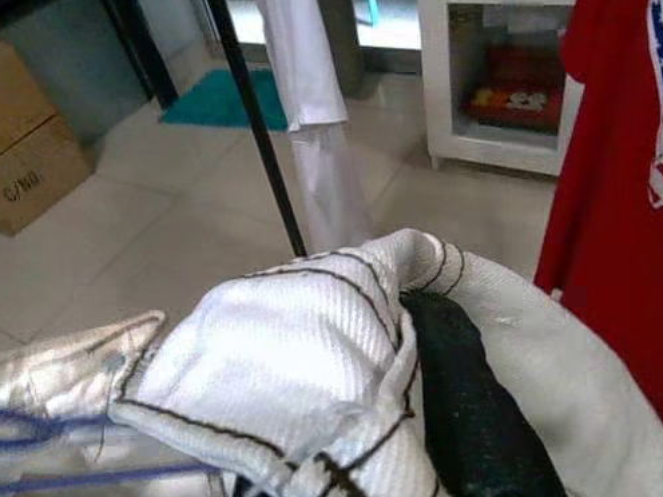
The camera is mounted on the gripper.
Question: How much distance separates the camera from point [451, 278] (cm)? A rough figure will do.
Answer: 10 cm

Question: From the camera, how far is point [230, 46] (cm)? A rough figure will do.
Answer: 70 cm

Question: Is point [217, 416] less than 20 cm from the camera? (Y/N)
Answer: Y

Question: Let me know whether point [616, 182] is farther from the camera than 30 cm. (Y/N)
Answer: Y

